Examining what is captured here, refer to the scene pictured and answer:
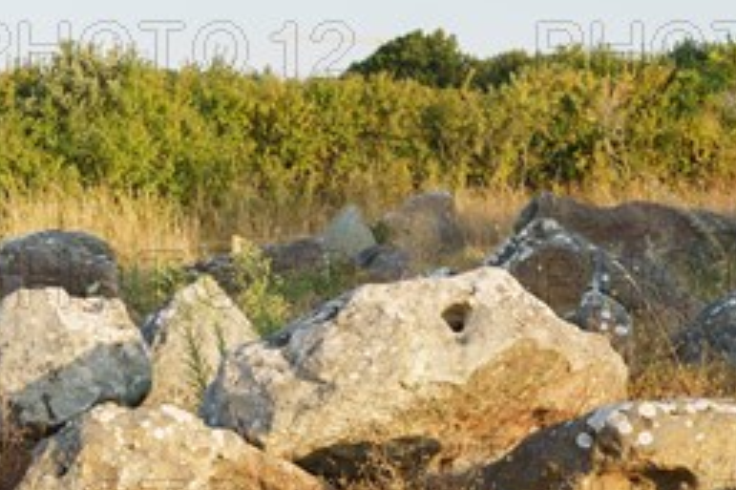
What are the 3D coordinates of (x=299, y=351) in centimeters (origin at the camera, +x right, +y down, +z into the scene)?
(-28, 43, 567)

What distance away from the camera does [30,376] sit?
6.34 meters

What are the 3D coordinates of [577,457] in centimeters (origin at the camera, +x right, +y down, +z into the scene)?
(75, 76, 503)

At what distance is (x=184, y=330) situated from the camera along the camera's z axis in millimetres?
6794

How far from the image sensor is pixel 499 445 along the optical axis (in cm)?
589

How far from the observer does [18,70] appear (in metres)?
15.5

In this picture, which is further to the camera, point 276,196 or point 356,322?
point 276,196

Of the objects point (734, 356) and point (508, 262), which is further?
point (508, 262)

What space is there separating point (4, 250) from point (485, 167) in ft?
22.7

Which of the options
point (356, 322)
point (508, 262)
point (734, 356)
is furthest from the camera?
point (508, 262)

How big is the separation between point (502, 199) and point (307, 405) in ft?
32.3

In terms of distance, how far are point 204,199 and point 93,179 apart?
47.6 inches

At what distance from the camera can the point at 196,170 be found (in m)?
15.0

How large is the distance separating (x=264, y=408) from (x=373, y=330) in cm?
54

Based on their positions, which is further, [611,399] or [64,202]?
[64,202]

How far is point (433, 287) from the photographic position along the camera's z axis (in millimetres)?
5850

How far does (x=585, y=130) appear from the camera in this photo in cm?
1616

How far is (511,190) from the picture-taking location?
15736mm

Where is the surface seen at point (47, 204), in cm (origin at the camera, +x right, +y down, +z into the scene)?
(-323, -41, 1380)

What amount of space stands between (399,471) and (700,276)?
610 cm

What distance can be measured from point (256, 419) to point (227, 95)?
1053 cm

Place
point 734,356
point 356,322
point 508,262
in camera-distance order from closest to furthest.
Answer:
1. point 356,322
2. point 734,356
3. point 508,262

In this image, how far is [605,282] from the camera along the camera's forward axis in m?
9.11
